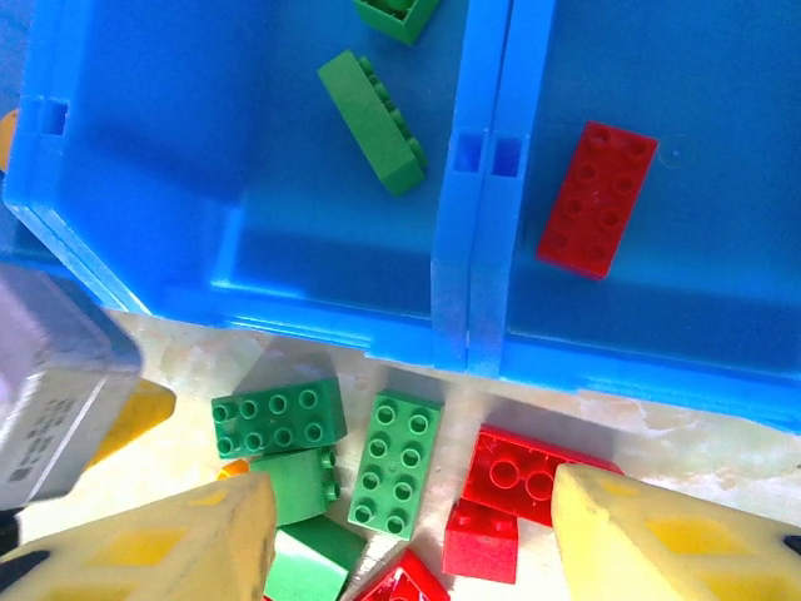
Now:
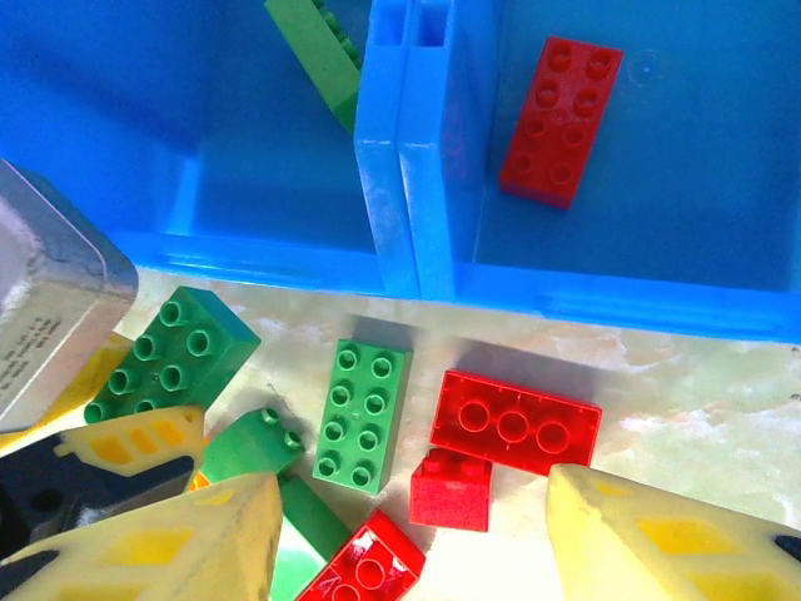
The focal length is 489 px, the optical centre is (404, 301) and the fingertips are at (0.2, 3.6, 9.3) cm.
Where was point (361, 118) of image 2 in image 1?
[440, 238]
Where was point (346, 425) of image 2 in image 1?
[382, 475]
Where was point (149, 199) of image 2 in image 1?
[197, 253]
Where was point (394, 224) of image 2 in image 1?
[455, 318]
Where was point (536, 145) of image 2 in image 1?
[573, 225]
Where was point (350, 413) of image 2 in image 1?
[386, 464]
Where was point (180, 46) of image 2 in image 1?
[231, 101]
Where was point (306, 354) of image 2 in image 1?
[341, 402]
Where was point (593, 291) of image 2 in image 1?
[626, 374]
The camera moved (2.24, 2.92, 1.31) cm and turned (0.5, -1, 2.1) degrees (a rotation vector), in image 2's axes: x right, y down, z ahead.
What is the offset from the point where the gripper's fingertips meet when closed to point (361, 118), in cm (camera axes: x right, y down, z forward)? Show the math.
Match in image 1: (440, 238)
Lens distortion: small
Corrected for the turn = (440, 238) rotated by (-0.5, 1, -2.1) degrees = (446, 241)
Disparity in y = 241 - 118 = 123 px
Pixels from centre = 241 - 301 = -60 px
Depth = (focal length · move down - pixels from centre · move ahead) / disparity = (489 · 2.92 - (-60) · 1.31) / 123 = (1427.88 - (-78.6)) / 123 = 1506.48 / 123 = 12.2 cm
Right of the camera = (x - centre x) · depth / focal length = (361 - 404) · 12.2 / 489 = -1.1 cm
Down from the camera = (y - centre y) · depth / focal length = (118 - 301) · 12.2 / 489 = -4.6 cm
Offset = (right, down, depth) - fingertips = (-1.1, -4.6, 12.2) - (0.2, 3.6, 9.3) = (-1.3, -8.2, 2.9) cm
Would closing now pinch that exact spot? no
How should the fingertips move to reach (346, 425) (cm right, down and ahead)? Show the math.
Match in image 1: (382, 475)
Lens distortion: small
Corrected for the turn = (382, 475) rotated by (-0.5, 1, -2.1) degrees = (397, 480)
Disparity in y = 480 - 425 = 55 px
Pixels from centre = 480 - 301 = 179 px
Depth = (focal length · move down - pixels from centre · move ahead) / disparity = (489 · 2.92 - 179 · 1.31) / 55 = (1427.88 - 234.49) / 55 = 1193.39 / 55 = 21.7 cm
Right of the camera = (x - centre x) · depth / focal length = (346 - 404) · 21.7 / 489 = -2.6 cm
Down from the camera = (y - centre y) · depth / focal length = (425 - 301) · 21.7 / 489 = 5.5 cm
Offset = (right, down, depth) - fingertips = (-2.6, 5.5, 21.7) - (0.2, 3.6, 9.3) = (-2.8, 1.9, 12.4) cm
Would closing now pinch that exact spot? no
